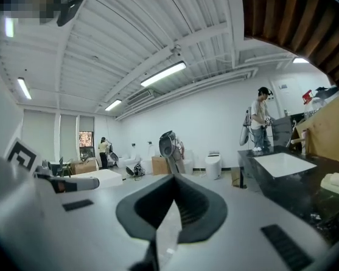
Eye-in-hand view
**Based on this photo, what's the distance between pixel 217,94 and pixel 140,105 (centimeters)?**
Estimated: 286.0 centimeters.

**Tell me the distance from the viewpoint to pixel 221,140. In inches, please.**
94.7 inches or so.

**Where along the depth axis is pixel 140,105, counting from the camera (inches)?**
Looks like 138.3 inches.

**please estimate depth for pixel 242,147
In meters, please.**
About 2.092 meters from the camera.

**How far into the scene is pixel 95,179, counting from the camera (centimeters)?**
Approximately 15.9 centimeters.

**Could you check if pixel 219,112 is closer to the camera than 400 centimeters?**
yes

